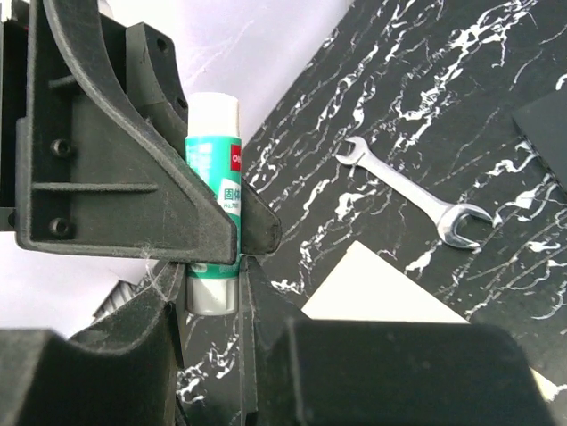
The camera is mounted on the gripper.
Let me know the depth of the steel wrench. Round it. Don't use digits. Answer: forty centimetres
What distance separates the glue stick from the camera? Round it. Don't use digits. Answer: thirteen centimetres
